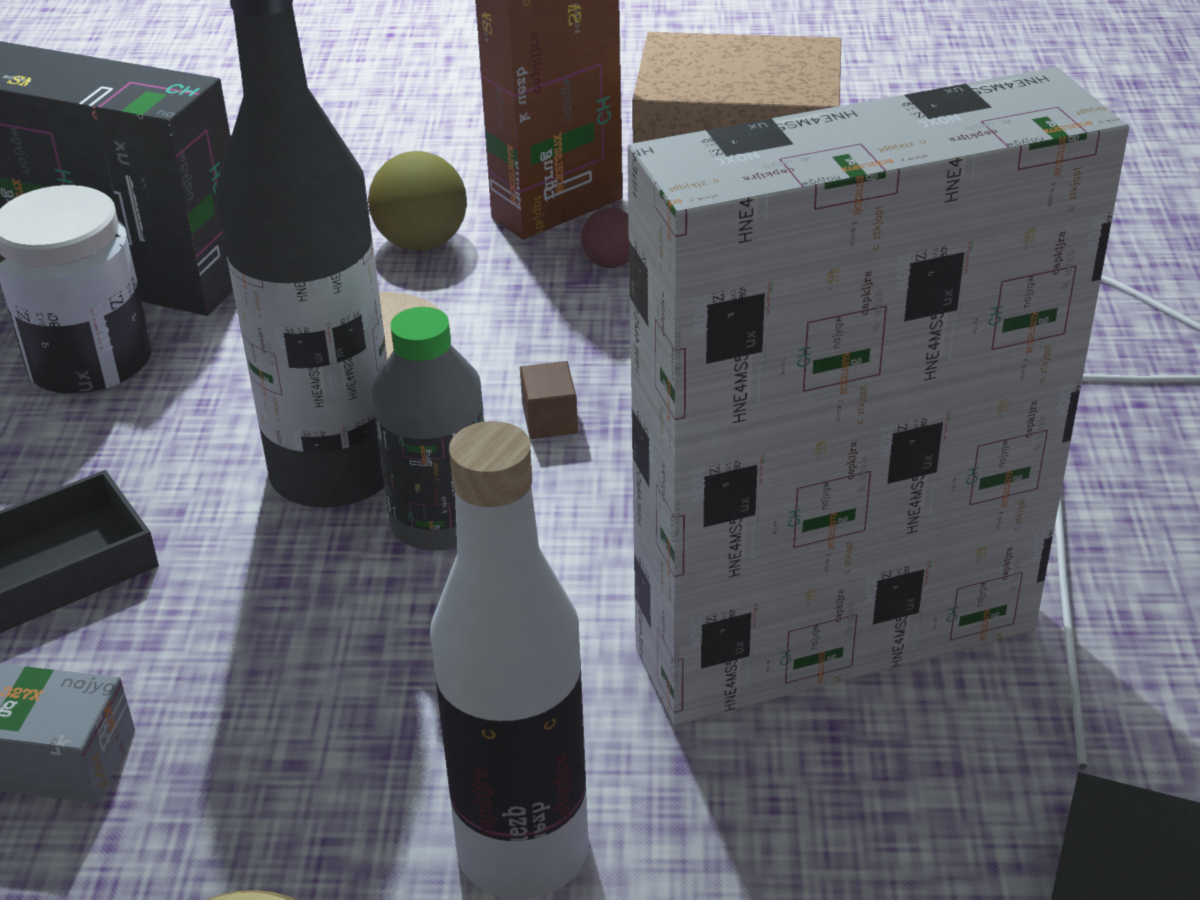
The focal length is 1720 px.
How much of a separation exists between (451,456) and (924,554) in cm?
28.2

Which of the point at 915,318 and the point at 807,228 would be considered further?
the point at 915,318

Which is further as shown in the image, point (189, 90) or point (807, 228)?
point (189, 90)

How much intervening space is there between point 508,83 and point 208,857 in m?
0.552

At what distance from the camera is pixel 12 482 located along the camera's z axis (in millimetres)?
993

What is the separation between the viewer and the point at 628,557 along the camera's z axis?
3.050 ft

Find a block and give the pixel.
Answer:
(549, 399)

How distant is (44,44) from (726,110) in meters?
0.635

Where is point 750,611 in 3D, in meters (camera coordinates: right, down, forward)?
(0.070, 0.075, 0.802)

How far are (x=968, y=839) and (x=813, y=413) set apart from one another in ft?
0.685

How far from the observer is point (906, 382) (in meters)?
0.746

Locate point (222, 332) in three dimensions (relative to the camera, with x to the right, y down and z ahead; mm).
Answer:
(-242, -75, 1107)

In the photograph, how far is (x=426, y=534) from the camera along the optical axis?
93.1 cm

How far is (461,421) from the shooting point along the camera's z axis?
892mm

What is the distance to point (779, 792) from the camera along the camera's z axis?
801mm

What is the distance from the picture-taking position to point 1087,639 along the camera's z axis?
87.3 cm

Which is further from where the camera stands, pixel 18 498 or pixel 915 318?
pixel 18 498

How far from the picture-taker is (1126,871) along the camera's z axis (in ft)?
2.391
